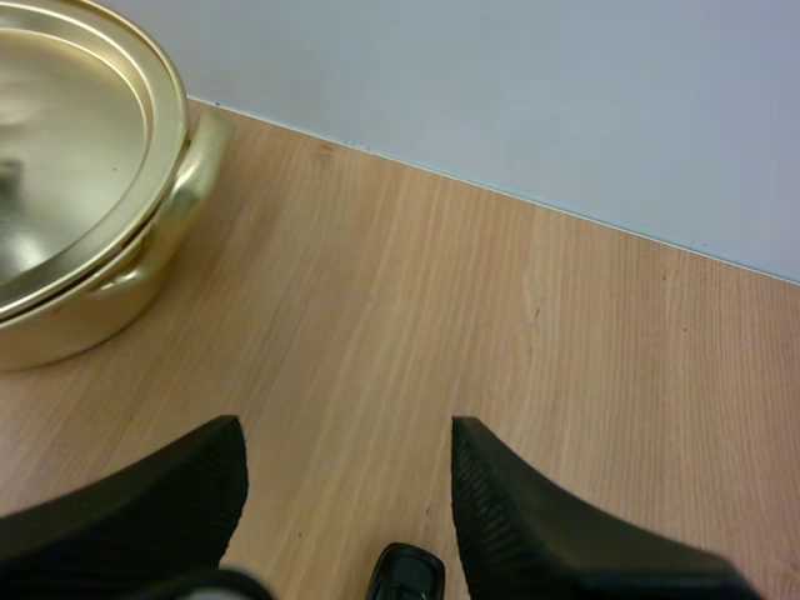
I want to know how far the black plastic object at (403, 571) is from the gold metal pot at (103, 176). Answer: From the black plastic object at (403, 571) to the gold metal pot at (103, 176) it is 0.18 m.
